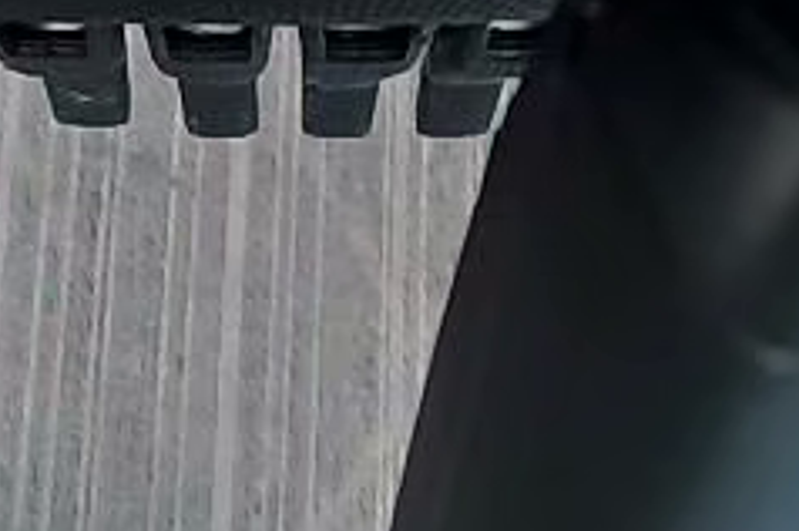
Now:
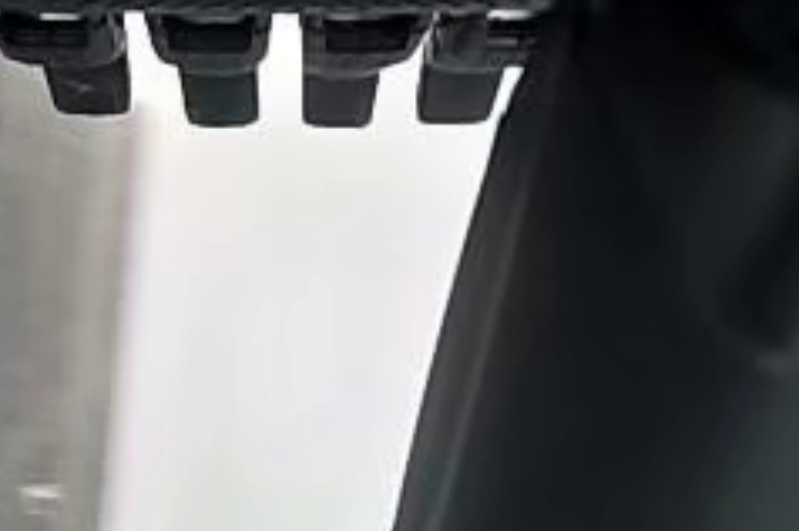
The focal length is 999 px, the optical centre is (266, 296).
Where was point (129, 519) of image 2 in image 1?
hidden
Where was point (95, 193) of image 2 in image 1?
hidden
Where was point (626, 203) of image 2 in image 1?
on the gripper
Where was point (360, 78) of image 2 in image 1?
on the gripper
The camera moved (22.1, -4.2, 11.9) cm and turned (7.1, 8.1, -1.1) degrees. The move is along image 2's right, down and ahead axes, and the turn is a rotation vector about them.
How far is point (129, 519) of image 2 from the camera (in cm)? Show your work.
In image 1: hidden, so can't triangulate
Estimated depth ≈ 61.7 cm
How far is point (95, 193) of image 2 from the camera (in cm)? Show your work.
In image 1: hidden, so can't triangulate
Estimated depth ≈ 70.1 cm
